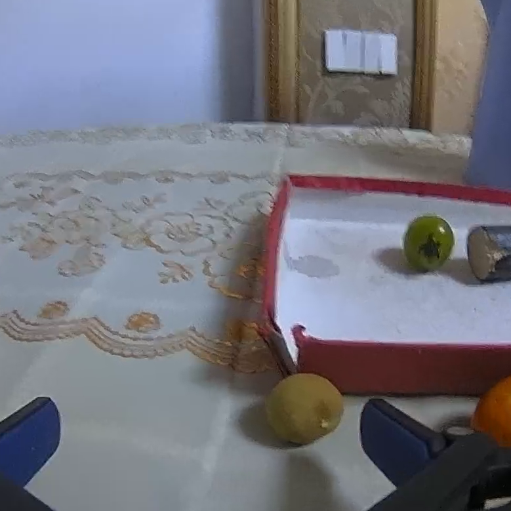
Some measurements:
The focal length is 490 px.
If the yellow-green fruit located at [304, 408] were slid to the green round fruit located at [428, 242], which way would it move in the image, down or up? Up.
Starting from the green round fruit located at [428, 242], which way in the image do you go to reach the red-walled tray located at [457, 368]: up or down? Down.
Quick check: is the yellow-green fruit located at [304, 408] narrow enough for fingers that open to 54 mm? Return a boolean. True
Benchmarked against the red-walled tray located at [457, 368], is the green round fruit located at [428, 242] farther or closer from the viewer's standpoint? Farther.
To get to the yellow-green fruit located at [304, 408], must the green round fruit located at [428, 242] move right or left in the picture? Left.
